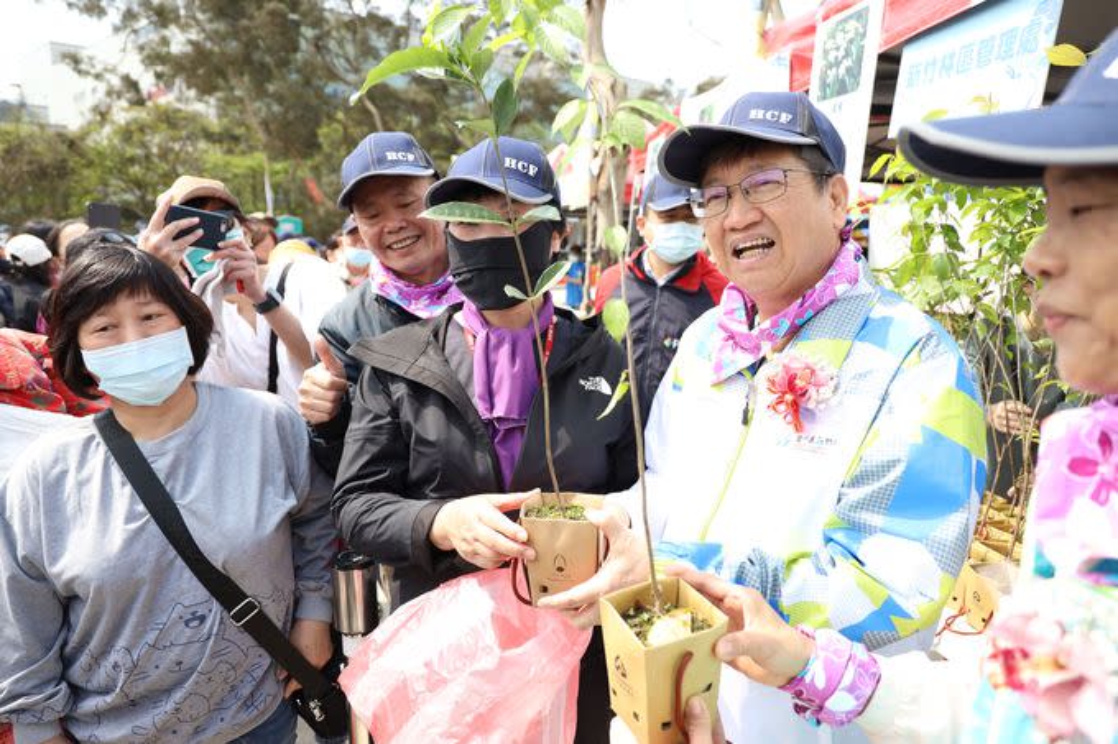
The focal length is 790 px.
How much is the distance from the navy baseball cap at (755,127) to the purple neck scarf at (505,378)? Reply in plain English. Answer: Between the navy baseball cap at (755,127) and the purple neck scarf at (505,378), the distance is 461 millimeters.
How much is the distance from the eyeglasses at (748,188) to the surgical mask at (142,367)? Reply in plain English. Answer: Between the eyeglasses at (748,188) and the surgical mask at (142,367), the distance is 868 millimeters.
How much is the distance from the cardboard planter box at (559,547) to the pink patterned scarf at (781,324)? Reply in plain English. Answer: Between the cardboard planter box at (559,547) and the pink patterned scarf at (781,324), the distance is 386 millimeters.
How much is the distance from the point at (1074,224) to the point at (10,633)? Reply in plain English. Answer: Between the point at (1074,224) and the point at (10,633), the distance is 1326 millimeters.
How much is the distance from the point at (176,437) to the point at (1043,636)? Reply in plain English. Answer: Between the point at (176,437) and the point at (1043,636), the distance is 1093 millimeters.
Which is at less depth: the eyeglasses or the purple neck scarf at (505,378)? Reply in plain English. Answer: Of the eyeglasses and the purple neck scarf at (505,378), the lower depth value goes to the eyeglasses.
